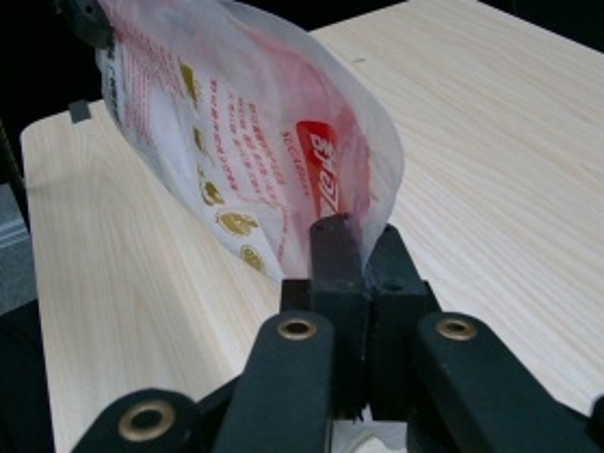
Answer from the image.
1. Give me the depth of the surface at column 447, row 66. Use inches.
20.2 inches
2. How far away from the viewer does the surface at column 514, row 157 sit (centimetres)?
39.5 centimetres
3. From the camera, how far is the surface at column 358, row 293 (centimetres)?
8.1 centimetres
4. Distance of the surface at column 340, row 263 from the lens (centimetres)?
9.0 centimetres
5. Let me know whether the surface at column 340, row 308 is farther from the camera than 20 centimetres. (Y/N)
N
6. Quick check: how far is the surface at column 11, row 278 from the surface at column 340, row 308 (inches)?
53.7 inches
